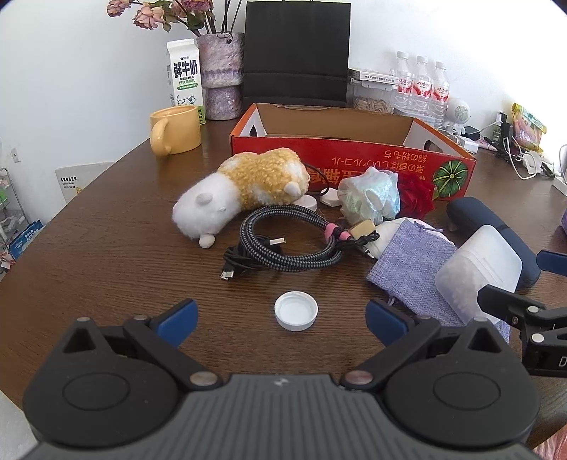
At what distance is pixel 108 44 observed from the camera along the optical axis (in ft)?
1.85

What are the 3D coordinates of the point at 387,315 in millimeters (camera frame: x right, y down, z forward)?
(47, 35, 106)

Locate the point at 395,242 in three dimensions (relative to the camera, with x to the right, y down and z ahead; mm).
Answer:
(101, 6, 221)

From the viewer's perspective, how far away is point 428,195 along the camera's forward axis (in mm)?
250

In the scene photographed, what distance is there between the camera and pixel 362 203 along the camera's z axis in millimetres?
234

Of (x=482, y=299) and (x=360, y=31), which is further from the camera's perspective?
(x=360, y=31)

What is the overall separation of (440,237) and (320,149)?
161 millimetres

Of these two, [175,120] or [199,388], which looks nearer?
[199,388]

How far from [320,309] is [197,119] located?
0.41 m

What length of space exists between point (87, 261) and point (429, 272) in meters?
0.33

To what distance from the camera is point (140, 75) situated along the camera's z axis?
64.4 cm

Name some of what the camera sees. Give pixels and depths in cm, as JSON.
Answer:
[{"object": "red cardboard box", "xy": [354, 155], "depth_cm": 28.9}, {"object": "white bottle cap", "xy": [296, 310], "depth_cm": 17.8}, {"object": "bench", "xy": [106, 268], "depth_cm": 21.4}]

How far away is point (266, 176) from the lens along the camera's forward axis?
0.755ft

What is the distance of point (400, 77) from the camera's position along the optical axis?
1.860ft

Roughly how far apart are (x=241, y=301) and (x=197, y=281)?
43mm

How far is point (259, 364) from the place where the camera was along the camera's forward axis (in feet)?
0.51

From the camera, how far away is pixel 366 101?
0.56m

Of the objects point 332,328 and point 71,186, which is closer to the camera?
point 332,328
